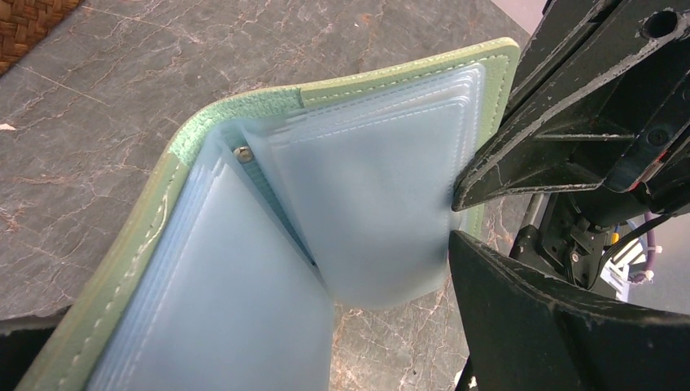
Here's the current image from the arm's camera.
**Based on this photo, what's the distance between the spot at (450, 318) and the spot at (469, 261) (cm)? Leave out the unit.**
17.1

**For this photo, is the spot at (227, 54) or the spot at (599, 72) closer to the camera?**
spot at (599, 72)

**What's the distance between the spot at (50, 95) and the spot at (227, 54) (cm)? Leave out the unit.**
12.7

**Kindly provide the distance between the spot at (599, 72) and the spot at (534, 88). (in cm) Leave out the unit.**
1.9

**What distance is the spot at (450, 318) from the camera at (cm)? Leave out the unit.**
27.1

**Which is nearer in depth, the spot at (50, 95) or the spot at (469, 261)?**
spot at (469, 261)

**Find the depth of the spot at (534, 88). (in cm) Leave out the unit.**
12.0

